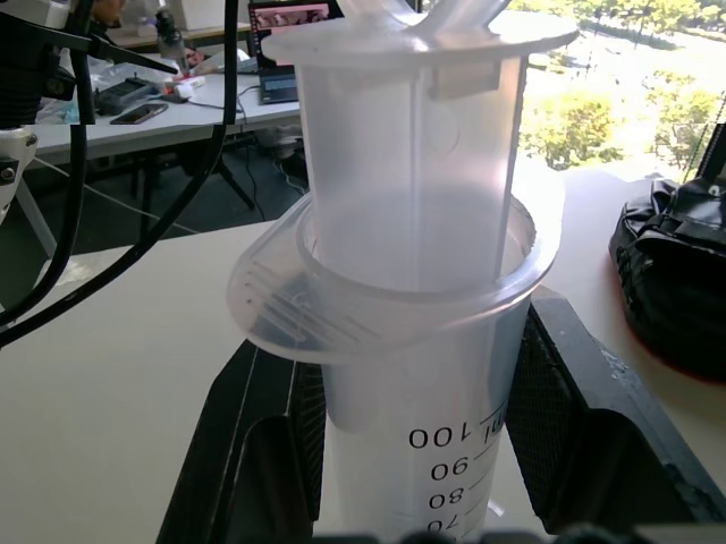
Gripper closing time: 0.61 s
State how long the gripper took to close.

0.61 s

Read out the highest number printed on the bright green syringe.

The syringe is translucent white rather than bright green, and the highest number visible on it is 100.

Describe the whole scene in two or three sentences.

A large translucent plastic syringe stands between two black gripper jaws above a pale tabletop. A black padded object sits to the right, and black cables hang on the left. Behind them are another table with a laptop and clutter, and a bright window with greenery outside.

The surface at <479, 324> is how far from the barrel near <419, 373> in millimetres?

12 mm.

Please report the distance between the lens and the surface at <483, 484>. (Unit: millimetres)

87 mm.

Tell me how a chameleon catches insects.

A chameleon catches insects by shooting out its long, sticky tongue.

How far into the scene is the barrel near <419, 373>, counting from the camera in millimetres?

65 mm.

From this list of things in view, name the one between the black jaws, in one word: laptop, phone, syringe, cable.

Syringe

